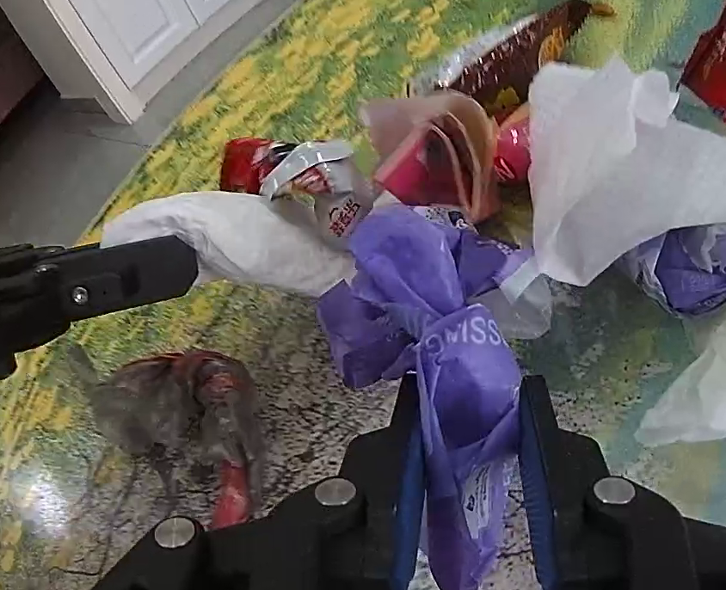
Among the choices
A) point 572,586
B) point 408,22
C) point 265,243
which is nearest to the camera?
point 572,586

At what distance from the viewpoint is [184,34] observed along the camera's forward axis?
1.698 metres

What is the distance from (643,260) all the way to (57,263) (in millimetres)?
160

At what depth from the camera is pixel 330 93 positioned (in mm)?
300

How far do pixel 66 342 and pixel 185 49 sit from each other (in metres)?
1.782

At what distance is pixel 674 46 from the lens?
20.7 centimetres

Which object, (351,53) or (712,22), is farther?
(351,53)

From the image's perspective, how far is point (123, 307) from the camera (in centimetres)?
14.7

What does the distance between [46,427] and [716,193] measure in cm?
31.3

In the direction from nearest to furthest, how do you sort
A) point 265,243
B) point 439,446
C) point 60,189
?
point 439,446 → point 265,243 → point 60,189

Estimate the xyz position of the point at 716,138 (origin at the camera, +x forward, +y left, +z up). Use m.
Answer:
(0.111, -0.091, 0.040)

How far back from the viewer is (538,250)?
0.127 m

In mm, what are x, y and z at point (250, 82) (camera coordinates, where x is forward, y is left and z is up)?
(357, 86, 150)

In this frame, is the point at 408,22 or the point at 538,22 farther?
the point at 408,22

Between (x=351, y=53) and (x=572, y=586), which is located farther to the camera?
(x=351, y=53)

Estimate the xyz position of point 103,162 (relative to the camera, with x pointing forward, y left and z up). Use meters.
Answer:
(1.630, 0.912, 0.426)

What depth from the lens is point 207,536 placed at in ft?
0.253

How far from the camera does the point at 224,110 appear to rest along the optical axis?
34.9 cm

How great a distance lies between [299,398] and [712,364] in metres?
0.136

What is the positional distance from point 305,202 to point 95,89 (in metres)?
1.867

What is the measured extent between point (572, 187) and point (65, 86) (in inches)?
96.64

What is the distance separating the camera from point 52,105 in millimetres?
2470

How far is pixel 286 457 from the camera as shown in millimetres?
178
